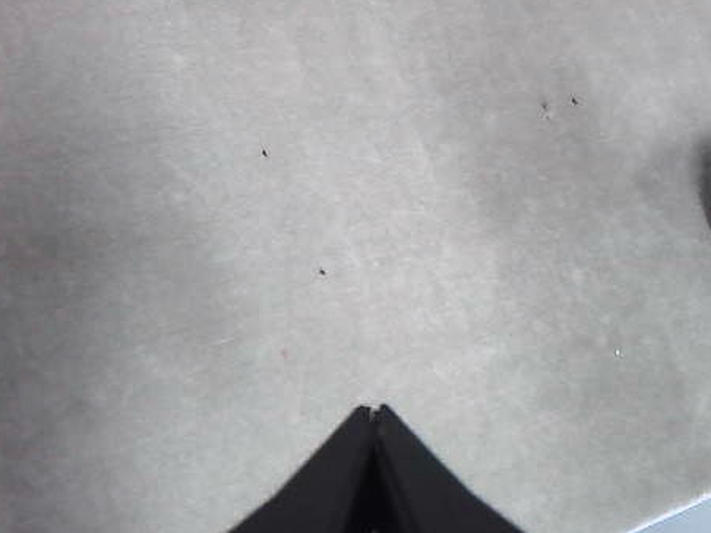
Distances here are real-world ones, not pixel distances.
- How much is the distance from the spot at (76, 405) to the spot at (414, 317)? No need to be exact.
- I'd say 17 cm.
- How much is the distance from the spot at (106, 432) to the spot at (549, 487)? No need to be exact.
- I'd say 23 cm.
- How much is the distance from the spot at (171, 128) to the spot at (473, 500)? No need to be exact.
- I'd say 32 cm.
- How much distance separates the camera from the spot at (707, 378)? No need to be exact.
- Around 44 cm.
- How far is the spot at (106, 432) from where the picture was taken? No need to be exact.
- I'd estimate 32 cm.
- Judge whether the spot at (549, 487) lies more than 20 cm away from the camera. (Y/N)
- Y
